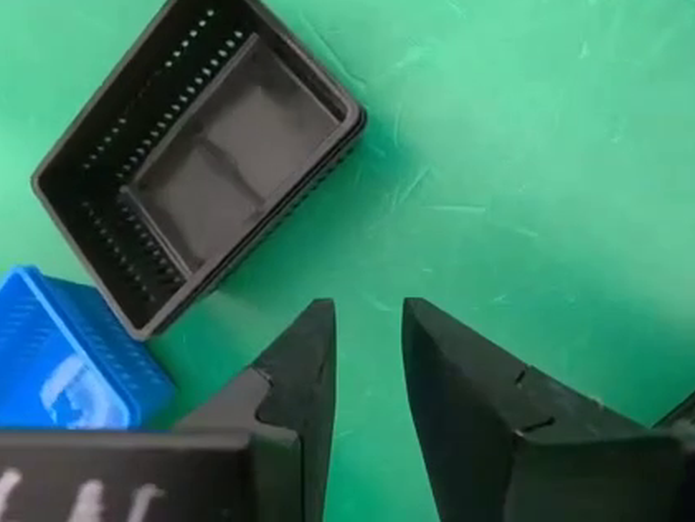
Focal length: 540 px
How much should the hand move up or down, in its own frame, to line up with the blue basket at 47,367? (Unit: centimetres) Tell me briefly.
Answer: Move 15.6 centimetres down.
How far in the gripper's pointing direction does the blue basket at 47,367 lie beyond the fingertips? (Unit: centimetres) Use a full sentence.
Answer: The remaining forward travel before the fingers are even with the blue basket at 47,367 is 20.4 centimetres.
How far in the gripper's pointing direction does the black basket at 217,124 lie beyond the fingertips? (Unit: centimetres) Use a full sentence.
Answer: The remaining forward travel before the fingers are even with the black basket at 217,124 is 21.5 centimetres.
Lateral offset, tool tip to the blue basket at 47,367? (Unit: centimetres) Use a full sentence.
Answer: I need to move sideways to line up with the blue basket at 47,367, and the move is 19.1 centimetres to the left.
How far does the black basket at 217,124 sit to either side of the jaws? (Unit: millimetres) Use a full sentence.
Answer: I need to move sideways to line up with the black basket at 217,124, and the move is 69 millimetres to the left.
